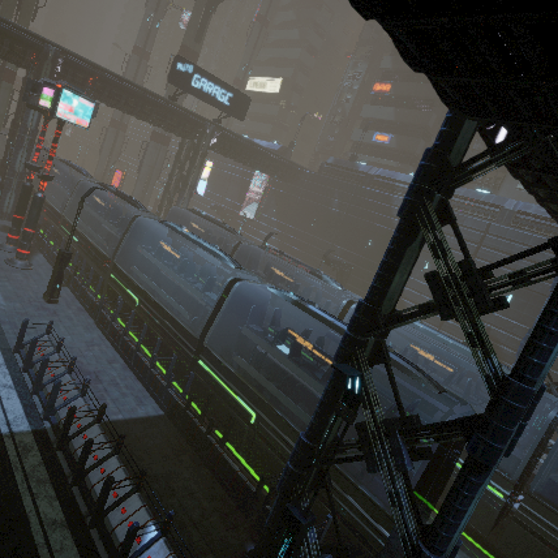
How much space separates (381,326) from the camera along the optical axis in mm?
8001

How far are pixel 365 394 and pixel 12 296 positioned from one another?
15914mm

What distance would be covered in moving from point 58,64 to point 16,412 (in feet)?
79.6

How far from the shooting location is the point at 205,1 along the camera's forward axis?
39.6m

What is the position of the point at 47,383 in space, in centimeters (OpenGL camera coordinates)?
(-698, -314, -1195)

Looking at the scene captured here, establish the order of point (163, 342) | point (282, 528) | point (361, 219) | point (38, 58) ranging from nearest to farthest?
point (282, 528), point (163, 342), point (38, 58), point (361, 219)

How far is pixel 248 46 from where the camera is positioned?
57068 millimetres

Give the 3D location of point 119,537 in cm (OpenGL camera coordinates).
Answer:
(-334, -532, -859)

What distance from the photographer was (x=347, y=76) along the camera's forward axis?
184 ft

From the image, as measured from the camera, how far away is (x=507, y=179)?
44.3 meters

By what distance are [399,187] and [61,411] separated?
3397 centimetres

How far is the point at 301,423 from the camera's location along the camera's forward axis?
1441 centimetres

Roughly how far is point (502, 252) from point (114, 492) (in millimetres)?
30916

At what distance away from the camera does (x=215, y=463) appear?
478 inches

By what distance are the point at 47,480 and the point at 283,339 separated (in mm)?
7700

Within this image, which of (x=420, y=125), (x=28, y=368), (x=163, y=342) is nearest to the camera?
(x=28, y=368)

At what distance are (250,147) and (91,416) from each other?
3191 cm

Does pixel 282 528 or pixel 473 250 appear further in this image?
pixel 473 250

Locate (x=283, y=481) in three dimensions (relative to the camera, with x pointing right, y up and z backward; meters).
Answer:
(0.03, -4.08, -8.81)

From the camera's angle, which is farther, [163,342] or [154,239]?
[154,239]

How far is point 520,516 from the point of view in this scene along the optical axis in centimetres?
1476

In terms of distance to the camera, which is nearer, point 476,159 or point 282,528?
point 476,159

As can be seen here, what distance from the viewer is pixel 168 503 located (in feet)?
34.3
